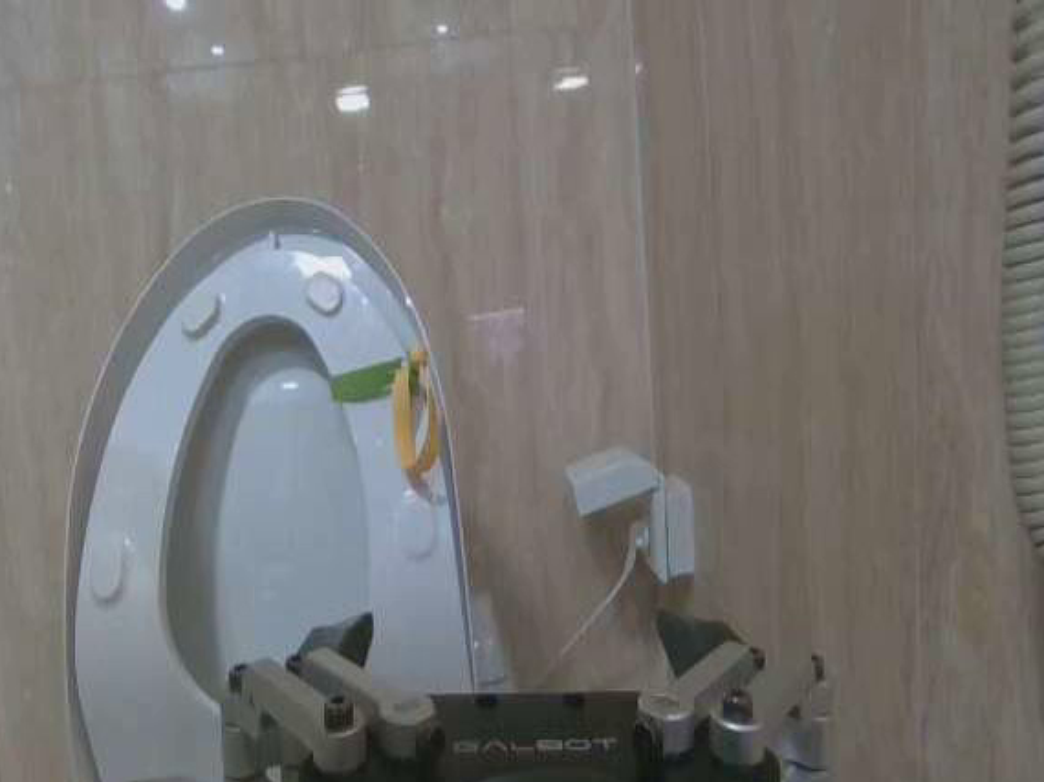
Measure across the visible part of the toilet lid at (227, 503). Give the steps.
Physical size ≈ 37.3 cm
Opposite edges: (69, 522), (453, 477)
Size in pixels = sqrt((453 - 69)^2 + (522 - 477)^2) = 387 px
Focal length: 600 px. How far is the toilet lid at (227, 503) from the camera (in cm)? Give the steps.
Distance from the camera = focal length * physical size / size in pixels = 600 * 37.3 / 387 = 57.8 cm
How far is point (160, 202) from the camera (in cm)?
88.4
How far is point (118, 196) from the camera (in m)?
0.882
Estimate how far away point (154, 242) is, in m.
0.886
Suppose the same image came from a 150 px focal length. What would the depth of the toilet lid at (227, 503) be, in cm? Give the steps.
Distance from the camera = focal length * physical size / size in pixels = 150 * 37.3 / 387 = 14.5 cm
